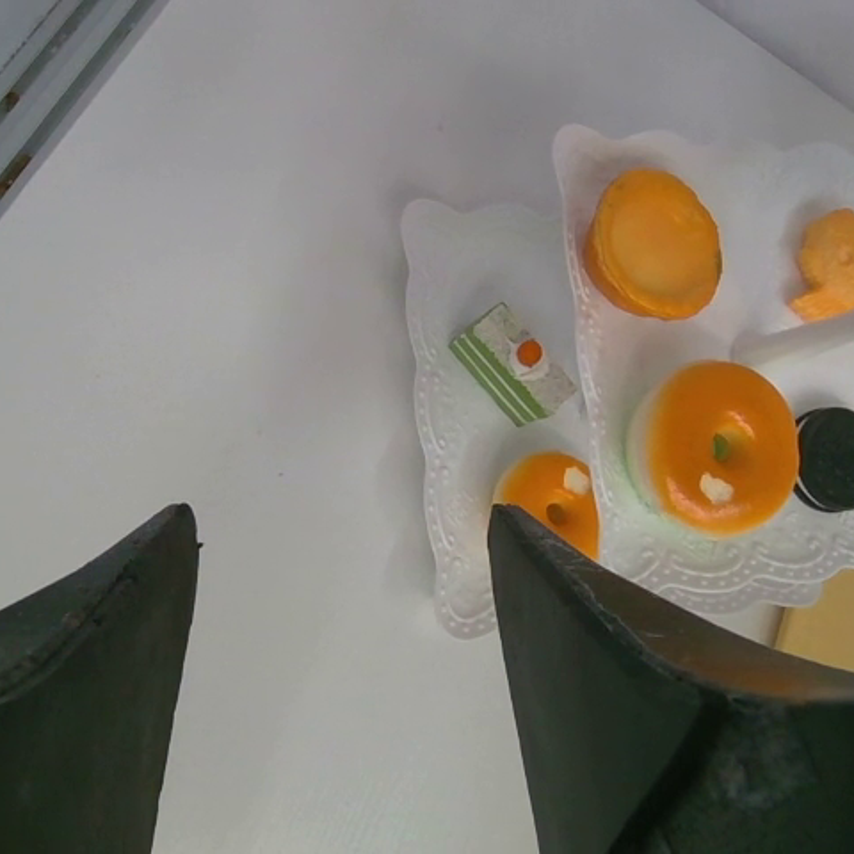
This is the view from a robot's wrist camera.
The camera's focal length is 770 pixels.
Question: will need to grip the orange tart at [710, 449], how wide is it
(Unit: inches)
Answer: Roughly 2.7 in.

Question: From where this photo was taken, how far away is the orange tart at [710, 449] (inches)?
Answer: Roughly 11.4 in.

